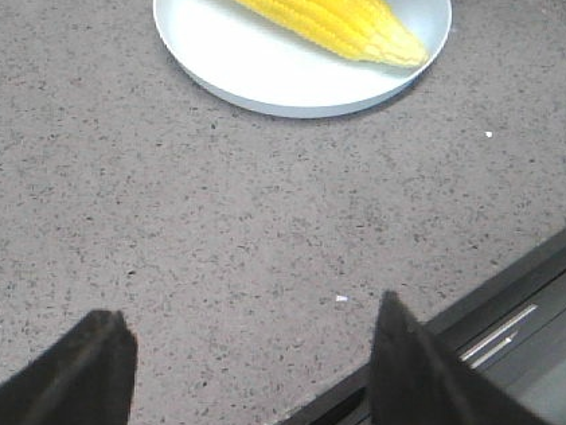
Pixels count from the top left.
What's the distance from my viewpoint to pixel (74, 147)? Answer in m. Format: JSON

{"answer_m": 0.361}

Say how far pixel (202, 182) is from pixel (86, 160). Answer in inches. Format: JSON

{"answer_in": 2.6}

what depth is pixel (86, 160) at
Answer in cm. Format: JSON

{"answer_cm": 35.6}

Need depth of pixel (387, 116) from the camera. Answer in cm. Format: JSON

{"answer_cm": 38.2}

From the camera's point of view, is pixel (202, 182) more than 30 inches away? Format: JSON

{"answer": false}

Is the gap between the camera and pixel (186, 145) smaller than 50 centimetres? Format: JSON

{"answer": true}

